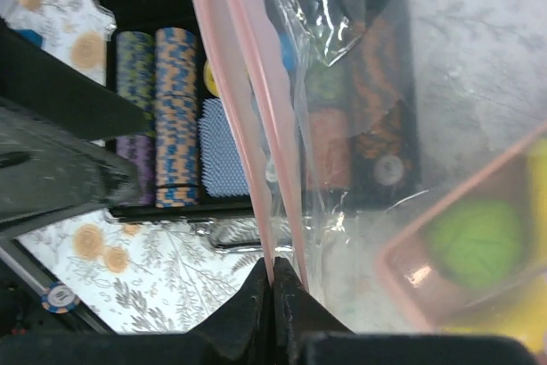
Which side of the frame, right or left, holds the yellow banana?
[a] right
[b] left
a
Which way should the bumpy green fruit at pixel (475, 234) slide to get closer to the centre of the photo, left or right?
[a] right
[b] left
b
